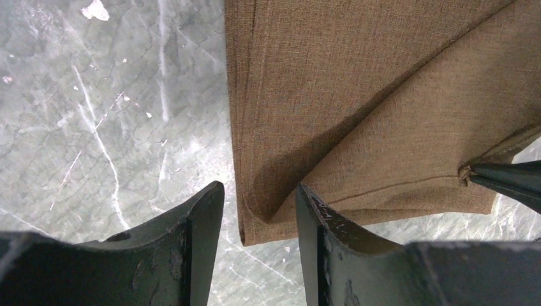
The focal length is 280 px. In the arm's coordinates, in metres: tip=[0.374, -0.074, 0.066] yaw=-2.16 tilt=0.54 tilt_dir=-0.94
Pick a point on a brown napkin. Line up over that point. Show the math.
Brown napkin: pixel (386, 88)
Spot straight below the gripper: (246, 150)
Gap right in the image ≈ 0.105 m
Gap up in the image ≈ 0.041 m
Image right, in the arm's axes = (cos(yaw), sin(yaw)) = (cos(-2.16), sin(-2.16)) = (-0.556, -0.831)
Image up, in the arm's axes = (-sin(yaw), cos(yaw)) = (0.831, -0.556)
Move = gap right · image right + gap up · image up = 0.105 · (-0.556, -0.831) + 0.041 · (0.831, -0.556) = (-0.024, -0.110) m
Goal = tip + move = (0.374, -0.074) + (-0.024, -0.110) = (0.350, -0.184) m
Distance to move = √((-0.024)² + (-0.110)²) = 0.113 m
Lined up already (within 0.02 m)? 0.113 ≥ 0.02, so no
